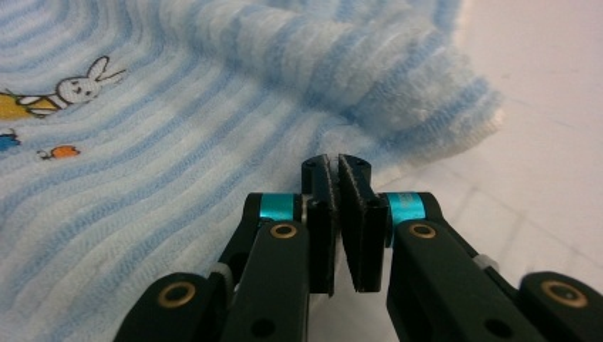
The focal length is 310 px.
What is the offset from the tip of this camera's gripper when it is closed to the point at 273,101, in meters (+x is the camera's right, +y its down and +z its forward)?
(-0.019, -0.033, 0.007)

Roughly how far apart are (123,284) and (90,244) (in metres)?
0.015

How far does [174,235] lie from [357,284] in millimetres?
53

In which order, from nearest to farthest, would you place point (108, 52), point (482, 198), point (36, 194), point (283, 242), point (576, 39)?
point (283, 242) < point (36, 194) < point (482, 198) < point (108, 52) < point (576, 39)

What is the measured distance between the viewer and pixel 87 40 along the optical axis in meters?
0.146

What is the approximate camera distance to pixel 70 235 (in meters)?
0.085

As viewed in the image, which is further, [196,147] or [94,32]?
[94,32]

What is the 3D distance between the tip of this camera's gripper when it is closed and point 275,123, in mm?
30

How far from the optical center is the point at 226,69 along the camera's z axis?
0.426 ft

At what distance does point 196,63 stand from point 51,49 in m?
0.070

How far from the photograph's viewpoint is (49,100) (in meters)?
0.119

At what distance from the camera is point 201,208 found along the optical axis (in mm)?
94

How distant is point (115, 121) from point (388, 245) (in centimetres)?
10.5

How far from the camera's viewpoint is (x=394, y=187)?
3.94 inches

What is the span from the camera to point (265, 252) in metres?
0.061

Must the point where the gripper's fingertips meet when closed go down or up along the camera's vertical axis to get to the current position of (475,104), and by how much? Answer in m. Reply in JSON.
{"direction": "up", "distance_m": 0.026}

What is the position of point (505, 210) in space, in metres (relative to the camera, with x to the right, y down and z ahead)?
(0.078, 0.015, 0.117)

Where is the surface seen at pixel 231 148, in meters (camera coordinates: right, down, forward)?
(-0.024, -0.008, 0.108)

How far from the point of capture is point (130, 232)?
0.088 metres

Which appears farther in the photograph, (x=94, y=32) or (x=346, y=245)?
(x=94, y=32)

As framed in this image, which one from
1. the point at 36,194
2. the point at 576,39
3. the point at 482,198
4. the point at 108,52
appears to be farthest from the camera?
the point at 576,39

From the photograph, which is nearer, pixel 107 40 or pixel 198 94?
pixel 198 94

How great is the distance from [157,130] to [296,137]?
2.02 inches

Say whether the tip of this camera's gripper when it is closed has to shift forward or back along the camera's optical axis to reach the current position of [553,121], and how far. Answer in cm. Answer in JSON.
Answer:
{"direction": "forward", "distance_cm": 2.9}

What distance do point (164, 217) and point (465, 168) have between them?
113mm

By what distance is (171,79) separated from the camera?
0.131 meters

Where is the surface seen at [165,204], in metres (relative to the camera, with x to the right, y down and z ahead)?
(-0.041, 0.010, 0.094)
